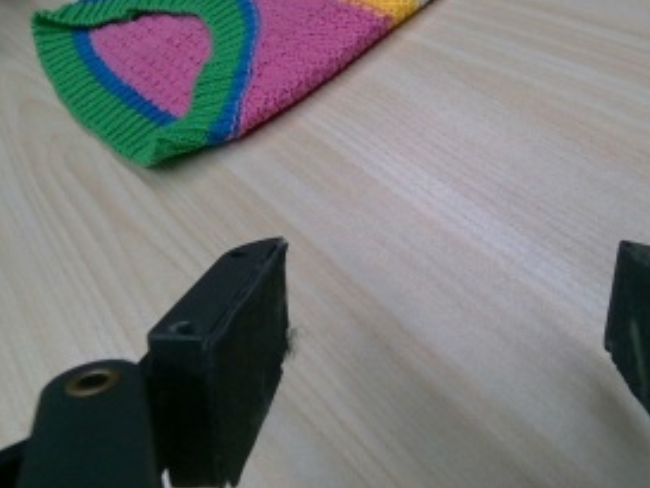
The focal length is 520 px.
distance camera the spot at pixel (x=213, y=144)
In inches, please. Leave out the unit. 7.3
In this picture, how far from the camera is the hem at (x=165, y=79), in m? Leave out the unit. 0.219
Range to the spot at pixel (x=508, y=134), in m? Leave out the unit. 0.150
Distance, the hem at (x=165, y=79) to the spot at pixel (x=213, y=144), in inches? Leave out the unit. 2.1
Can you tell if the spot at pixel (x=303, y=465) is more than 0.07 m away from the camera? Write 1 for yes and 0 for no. 1
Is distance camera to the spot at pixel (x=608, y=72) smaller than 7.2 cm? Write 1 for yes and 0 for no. 0
